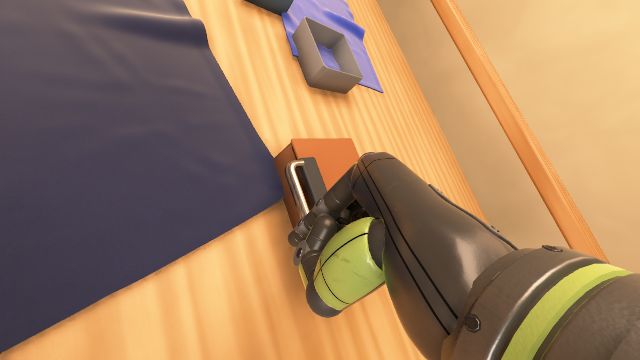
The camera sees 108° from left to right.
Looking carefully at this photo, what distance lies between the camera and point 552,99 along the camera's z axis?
1201mm

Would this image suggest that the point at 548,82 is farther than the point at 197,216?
Yes

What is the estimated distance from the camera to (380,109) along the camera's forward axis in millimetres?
669

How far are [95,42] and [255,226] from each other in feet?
0.93

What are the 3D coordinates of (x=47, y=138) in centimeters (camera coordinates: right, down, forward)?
(-24.8, -3.8, 21.4)

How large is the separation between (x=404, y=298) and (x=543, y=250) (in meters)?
0.04

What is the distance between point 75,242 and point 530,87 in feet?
5.86

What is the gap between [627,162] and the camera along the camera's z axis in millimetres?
1056

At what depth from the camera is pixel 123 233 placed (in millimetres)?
221

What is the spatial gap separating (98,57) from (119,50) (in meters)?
0.03

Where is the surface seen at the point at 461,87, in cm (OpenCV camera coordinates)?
(89.5, -58.5, 148.1)

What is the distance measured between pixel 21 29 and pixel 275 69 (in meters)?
0.31

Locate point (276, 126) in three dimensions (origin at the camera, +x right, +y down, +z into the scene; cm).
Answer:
(-7.4, -9.1, 39.8)

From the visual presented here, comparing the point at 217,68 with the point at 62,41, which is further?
the point at 217,68

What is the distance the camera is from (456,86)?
59.06 inches

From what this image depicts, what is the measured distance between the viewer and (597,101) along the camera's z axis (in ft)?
3.60

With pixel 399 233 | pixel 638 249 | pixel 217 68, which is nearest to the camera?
pixel 399 233

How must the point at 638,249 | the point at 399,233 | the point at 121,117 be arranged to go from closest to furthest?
the point at 399,233 < the point at 121,117 < the point at 638,249

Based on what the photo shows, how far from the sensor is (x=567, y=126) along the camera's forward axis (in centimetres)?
117.5

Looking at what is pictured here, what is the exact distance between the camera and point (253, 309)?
10.56 inches

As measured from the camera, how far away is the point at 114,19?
28.9cm

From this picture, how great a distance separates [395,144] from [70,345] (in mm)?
651

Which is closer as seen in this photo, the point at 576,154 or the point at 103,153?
the point at 103,153
